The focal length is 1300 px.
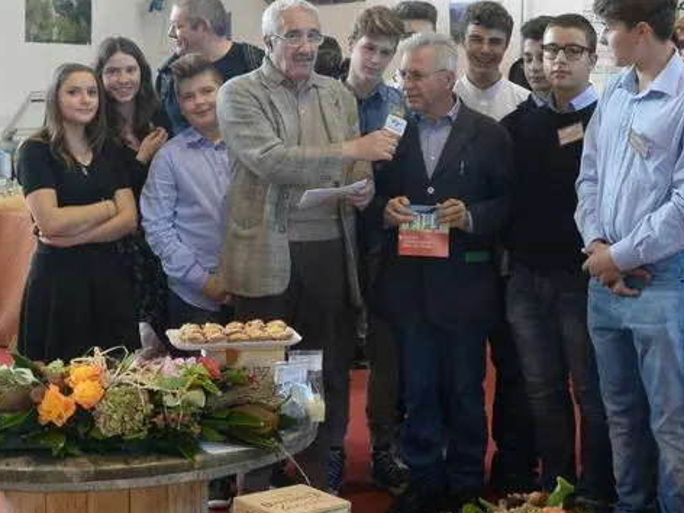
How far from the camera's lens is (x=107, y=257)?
387 centimetres

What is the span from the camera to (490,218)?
3.79 metres

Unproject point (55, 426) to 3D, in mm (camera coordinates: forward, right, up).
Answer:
(2466, -538, -321)

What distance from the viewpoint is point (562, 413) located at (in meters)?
3.86

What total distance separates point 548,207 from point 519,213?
98 mm

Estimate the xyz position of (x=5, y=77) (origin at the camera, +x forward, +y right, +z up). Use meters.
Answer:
(8.84, -2.26, 1.20)

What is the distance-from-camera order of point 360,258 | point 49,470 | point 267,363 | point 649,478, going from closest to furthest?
point 49,470 → point 267,363 → point 649,478 → point 360,258

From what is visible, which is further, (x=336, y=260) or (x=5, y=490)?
(x=336, y=260)

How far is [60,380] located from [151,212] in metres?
1.37

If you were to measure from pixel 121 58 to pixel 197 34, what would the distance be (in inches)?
24.4

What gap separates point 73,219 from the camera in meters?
3.72

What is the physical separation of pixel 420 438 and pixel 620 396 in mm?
740

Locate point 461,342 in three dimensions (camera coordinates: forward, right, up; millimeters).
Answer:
(3911, 361, -260)

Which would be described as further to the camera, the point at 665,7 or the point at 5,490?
the point at 665,7

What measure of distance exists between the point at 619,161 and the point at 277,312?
3.48 ft

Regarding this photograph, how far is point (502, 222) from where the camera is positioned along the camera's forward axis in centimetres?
383

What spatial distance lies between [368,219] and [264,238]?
42 cm

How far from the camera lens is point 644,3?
3293 mm

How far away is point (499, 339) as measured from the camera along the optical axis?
13.6 feet

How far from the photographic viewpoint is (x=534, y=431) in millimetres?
4180

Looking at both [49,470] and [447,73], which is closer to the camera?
[49,470]

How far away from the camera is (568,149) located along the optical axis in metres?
3.81

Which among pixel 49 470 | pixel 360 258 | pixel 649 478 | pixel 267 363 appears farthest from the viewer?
pixel 360 258
